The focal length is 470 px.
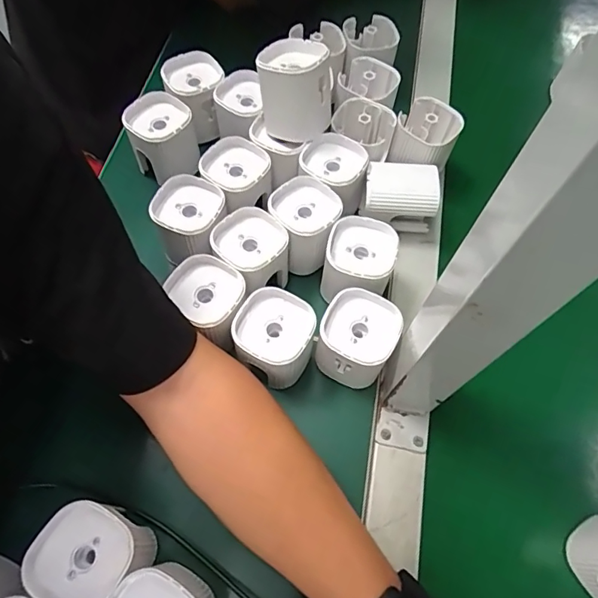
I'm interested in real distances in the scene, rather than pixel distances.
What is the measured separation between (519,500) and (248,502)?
224 mm

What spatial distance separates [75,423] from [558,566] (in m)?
0.383

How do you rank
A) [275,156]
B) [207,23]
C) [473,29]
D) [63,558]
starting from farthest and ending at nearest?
[473,29] > [207,23] > [275,156] > [63,558]

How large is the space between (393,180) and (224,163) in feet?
0.491

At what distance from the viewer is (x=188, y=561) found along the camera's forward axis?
0.319 metres

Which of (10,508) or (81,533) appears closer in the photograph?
(81,533)

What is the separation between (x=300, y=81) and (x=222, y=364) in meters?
0.228

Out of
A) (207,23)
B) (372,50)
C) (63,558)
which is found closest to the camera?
(63,558)

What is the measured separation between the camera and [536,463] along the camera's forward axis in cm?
37.5

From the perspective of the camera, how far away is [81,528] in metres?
0.281

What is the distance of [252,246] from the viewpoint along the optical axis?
0.381 meters

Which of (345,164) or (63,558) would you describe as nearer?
(63,558)

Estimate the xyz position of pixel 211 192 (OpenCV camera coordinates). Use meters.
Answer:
(-0.073, -0.089, 0.398)

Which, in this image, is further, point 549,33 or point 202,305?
point 549,33

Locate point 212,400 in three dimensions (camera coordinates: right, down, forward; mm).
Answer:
(-56, 65, 306)

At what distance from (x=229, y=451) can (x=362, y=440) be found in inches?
4.28

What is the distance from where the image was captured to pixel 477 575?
0.381m

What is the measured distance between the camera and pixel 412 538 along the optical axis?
338 mm

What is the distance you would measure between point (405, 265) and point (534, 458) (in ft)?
0.625

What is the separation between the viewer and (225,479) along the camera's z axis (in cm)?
30.7

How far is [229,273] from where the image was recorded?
365mm

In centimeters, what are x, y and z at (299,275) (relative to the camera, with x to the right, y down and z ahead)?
(0.1, -2.1, 42.4)

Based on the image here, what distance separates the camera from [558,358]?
48.6cm
